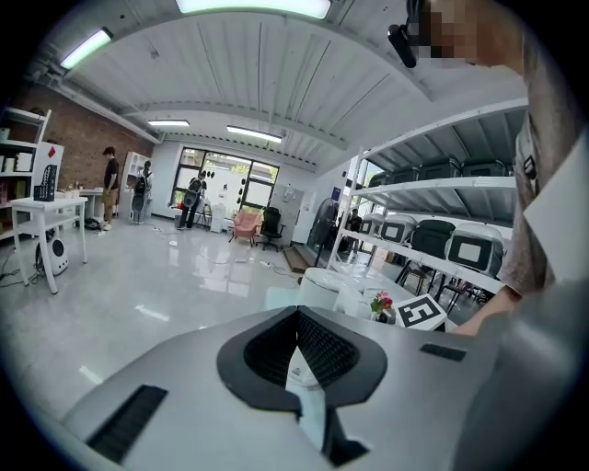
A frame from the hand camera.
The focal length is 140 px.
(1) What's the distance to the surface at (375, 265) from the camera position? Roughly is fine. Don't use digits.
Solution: fourteen feet
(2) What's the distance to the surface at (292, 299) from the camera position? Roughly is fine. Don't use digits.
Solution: two feet
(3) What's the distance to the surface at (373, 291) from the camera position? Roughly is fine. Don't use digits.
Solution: three feet
